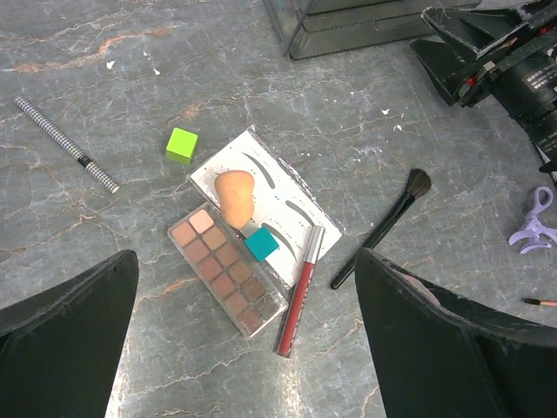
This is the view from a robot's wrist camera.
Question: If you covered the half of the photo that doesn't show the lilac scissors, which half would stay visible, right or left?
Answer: right

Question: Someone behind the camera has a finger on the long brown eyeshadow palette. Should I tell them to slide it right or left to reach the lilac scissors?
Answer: right

